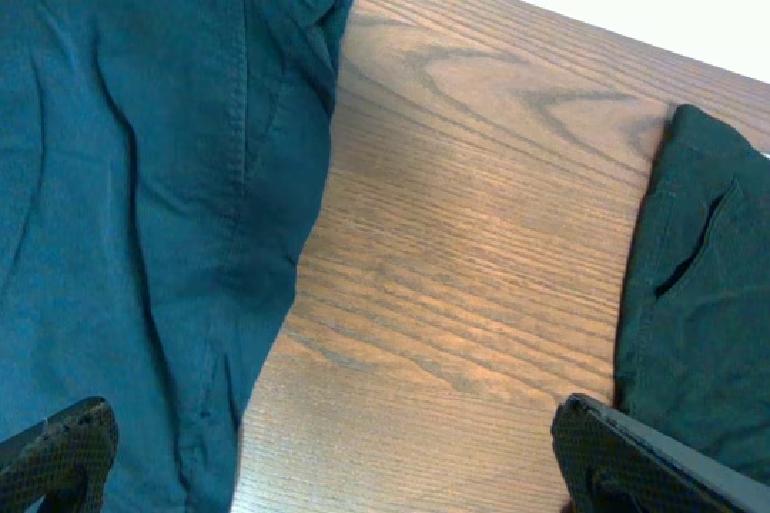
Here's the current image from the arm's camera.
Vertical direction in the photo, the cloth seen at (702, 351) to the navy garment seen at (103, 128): up.
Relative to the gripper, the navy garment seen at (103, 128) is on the left.
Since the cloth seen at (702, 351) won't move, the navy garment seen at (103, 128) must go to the right in the image to meet it.
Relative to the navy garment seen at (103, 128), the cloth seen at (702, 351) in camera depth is farther.
